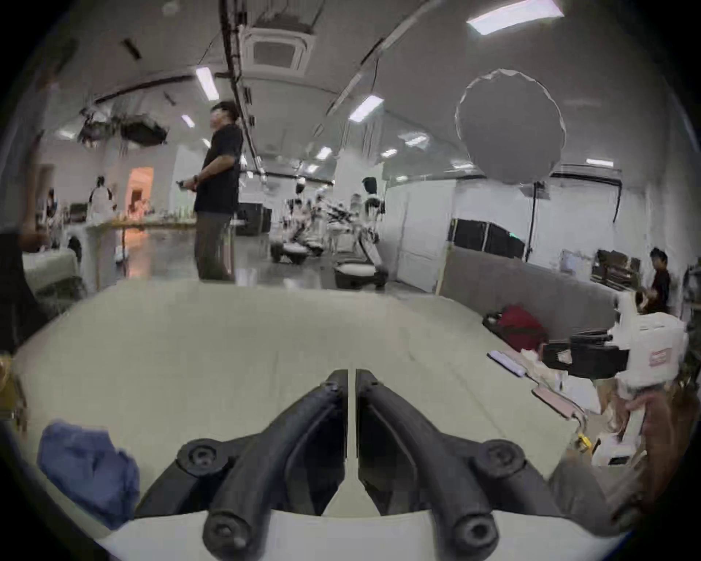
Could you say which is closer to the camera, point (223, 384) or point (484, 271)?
point (223, 384)

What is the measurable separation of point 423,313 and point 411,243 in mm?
2594

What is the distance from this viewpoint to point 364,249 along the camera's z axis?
275.0 cm

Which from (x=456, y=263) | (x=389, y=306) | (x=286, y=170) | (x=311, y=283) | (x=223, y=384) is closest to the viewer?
(x=223, y=384)

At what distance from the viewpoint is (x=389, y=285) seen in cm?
335.2

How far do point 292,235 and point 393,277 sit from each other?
2095 mm

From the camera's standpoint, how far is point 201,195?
3.672ft

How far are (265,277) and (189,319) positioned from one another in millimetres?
2415

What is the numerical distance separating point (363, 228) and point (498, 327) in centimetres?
197.7

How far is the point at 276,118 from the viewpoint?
5764mm

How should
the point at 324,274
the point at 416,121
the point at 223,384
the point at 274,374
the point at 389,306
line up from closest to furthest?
the point at 223,384 → the point at 274,374 → the point at 389,306 → the point at 324,274 → the point at 416,121

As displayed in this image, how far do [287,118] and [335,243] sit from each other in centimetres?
562.9

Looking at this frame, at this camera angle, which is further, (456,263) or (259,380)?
(456,263)

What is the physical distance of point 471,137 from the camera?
43.71 inches

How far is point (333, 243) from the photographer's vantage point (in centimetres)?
447.5

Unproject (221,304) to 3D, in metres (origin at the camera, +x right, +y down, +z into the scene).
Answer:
(-0.499, 0.089, 0.698)

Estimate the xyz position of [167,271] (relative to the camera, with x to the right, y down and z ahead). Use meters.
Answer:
(-2.697, -0.143, 2.265)

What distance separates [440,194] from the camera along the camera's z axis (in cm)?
271.2

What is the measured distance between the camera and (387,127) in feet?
19.27

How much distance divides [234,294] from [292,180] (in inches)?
297.82

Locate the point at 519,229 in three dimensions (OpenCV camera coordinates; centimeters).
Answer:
(510.6, -157.9, 480.9)

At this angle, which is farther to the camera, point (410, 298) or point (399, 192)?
point (399, 192)

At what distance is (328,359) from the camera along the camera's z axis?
1.672 feet
